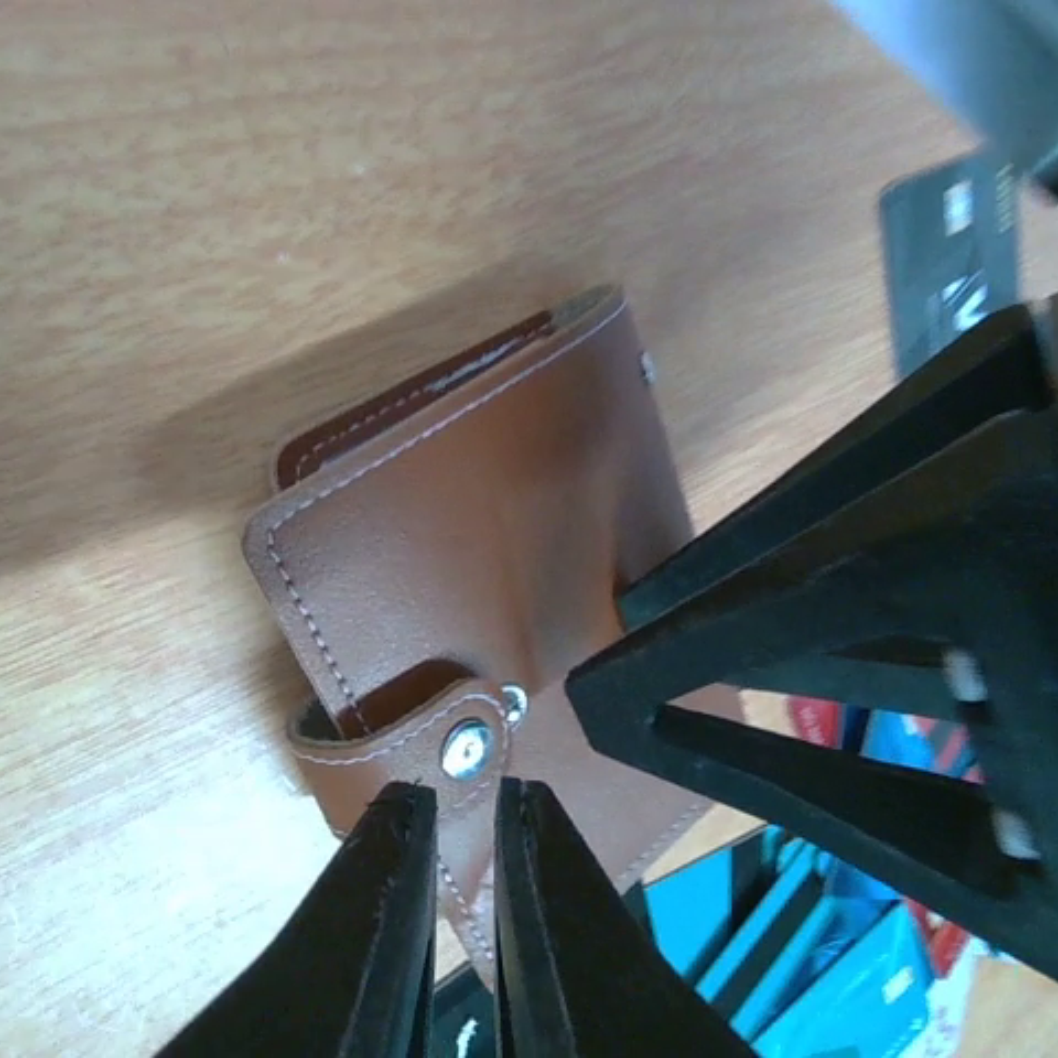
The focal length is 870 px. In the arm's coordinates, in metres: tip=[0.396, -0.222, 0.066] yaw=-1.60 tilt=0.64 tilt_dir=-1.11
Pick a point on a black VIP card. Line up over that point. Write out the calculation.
Black VIP card: at (948, 219)
Going straight down, the gripper lands at: (329, 717)
Gap right in the picture ≈ 0.168 m
Gap up in the picture ≈ 0.088 m
Picture right, in the arm's axes = (cos(yaw), sin(yaw)) = (cos(-1.60), sin(-1.60)) = (-0.029, -1.000)
Picture up, in the arm's axes = (-sin(yaw), cos(yaw)) = (1.000, -0.029)
Move = gap right * picture right + gap up * picture up = 0.168 * (-0.029, -1.000) + 0.088 * (1.000, -0.029) = (0.083, -0.171) m
Goal = tip + move = (0.396, -0.222) + (0.083, -0.171) = (0.479, -0.393) m
Length of the move = sqrt(0.083^2 + (-0.171)^2) = 0.190 m
Lined up already (within 0.02 m)? 0.190 >= 0.02, so no
